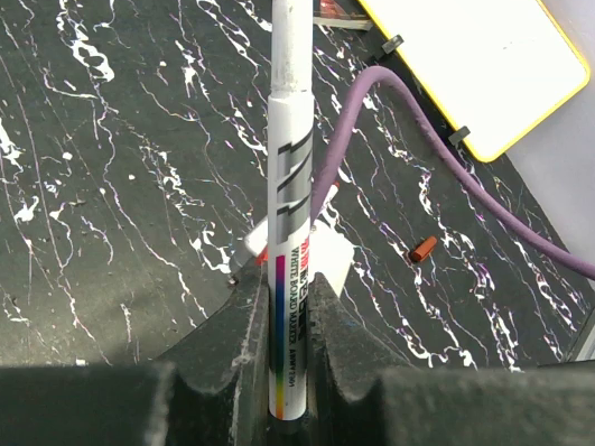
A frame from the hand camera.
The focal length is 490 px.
Query: What's the camera's distance to point <446, 353>?
[a] 0.11 m
[b] 0.05 m
[c] 0.50 m
[d] 0.23 m
Result: c
Query: Tell me the distance from the camera to point <338, 46>.
[a] 1.33 m
[b] 6.39 m
[c] 2.91 m
[d] 0.61 m
Result: d
Query: how far is point <505, 187> from point <93, 242> in real life
[a] 5.67 m
[b] 1.24 m
[c] 2.65 m
[d] 0.58 m
Result: d
Query: Please tell me the depth of point <557, 421> as seen from the camera. [m] Round it.
Result: 0.03 m
Query: Determine the additional camera distance of point <505, 187> over point <307, 113>.
[a] 0.60 m
[b] 1.82 m
[c] 1.05 m
Result: a
Query: What is the distance between the camera and point <93, 242>?
[a] 0.35 m
[b] 1.27 m
[c] 0.66 m
[d] 0.18 m
Result: a
Query: I'm checking: point <462, 289> further than 0.8 m from the camera?
[a] Yes
[b] No
Result: b
Query: How far apart are point <557, 421> and point <338, 46> in real space, point to point?
[a] 0.62 m
[b] 0.29 m
[c] 0.14 m
[d] 1.32 m
Result: a
